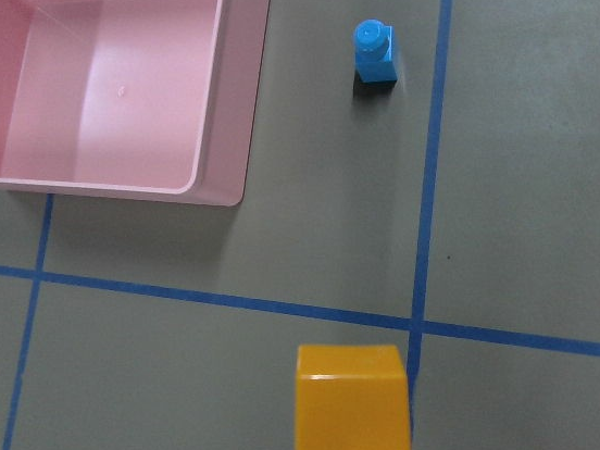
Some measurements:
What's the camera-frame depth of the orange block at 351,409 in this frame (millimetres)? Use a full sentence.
In this image, the depth of the orange block at 351,409 is roughly 143 millimetres.
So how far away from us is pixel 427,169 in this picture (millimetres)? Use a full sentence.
The depth of pixel 427,169 is 418 millimetres.
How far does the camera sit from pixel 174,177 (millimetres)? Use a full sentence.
Relative to the camera, pixel 174,177 sits at a depth of 495 millimetres.
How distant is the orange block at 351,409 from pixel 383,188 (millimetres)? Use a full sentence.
From pixel 383,188 to the orange block at 351,409 it is 302 millimetres.
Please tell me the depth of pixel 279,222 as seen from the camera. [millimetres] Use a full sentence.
Pixel 279,222 has a depth from the camera of 454 millimetres.
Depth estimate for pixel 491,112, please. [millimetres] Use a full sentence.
The picture puts pixel 491,112 at a depth of 408 millimetres.
